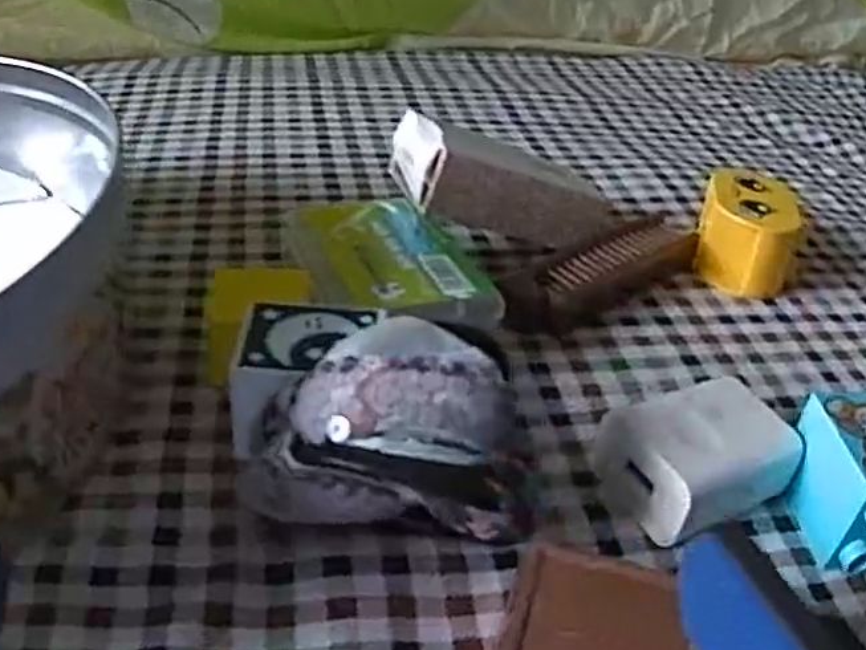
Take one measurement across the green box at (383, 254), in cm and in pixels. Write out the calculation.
Real size ≈ 6.6 cm
Opposite edges: (282, 239), (483, 269)
Apparent size = √((483 − 282)² + (269 − 239)²) = 203 px
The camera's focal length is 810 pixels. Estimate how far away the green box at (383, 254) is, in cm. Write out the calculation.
Distance = focal length × real size / apparent size = 810 × 6.6 / 203 = 26.3 cm
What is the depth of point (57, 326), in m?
0.17
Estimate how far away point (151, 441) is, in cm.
21.5
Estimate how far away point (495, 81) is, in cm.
49.4
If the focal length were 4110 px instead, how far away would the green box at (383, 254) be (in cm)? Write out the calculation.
Distance = focal length × real size / apparent size = 4110 × 6.6 / 203 = 133.6 cm
